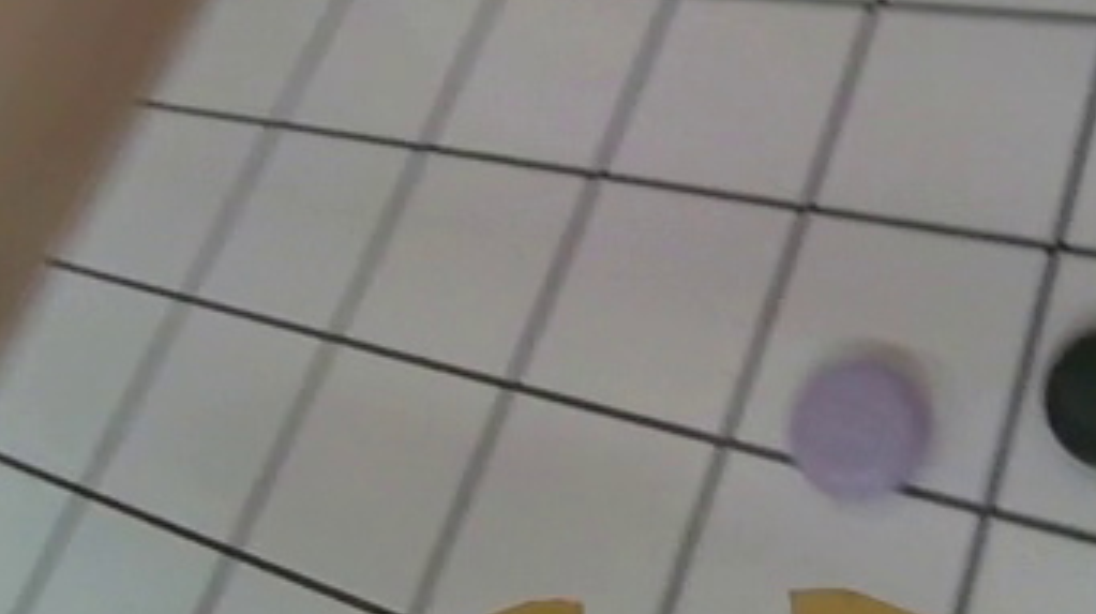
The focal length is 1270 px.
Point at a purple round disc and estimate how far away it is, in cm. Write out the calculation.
Location: (859, 409)
Opposite edges: (861, 355), (861, 496)
Span in pixels = 496 - 355 = 141 px
Actual span ≈ 4.9 cm
Distance from the camera = focal length × actual span / span in pixels = 1270 × 4.9 / 141 = 44.1 cm
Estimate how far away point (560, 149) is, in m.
0.575
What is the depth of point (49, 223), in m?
0.691
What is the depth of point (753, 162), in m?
0.532
